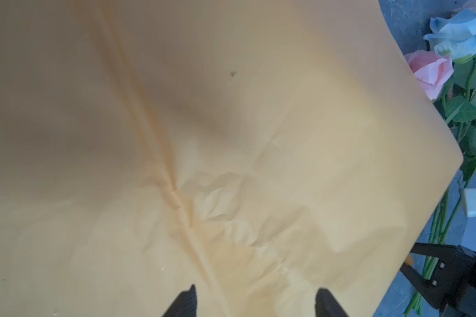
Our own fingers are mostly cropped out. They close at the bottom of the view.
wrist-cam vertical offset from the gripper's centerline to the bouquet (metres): up 0.09
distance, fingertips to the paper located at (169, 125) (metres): 0.11
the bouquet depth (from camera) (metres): 0.28
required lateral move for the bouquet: right
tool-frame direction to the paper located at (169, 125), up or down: up
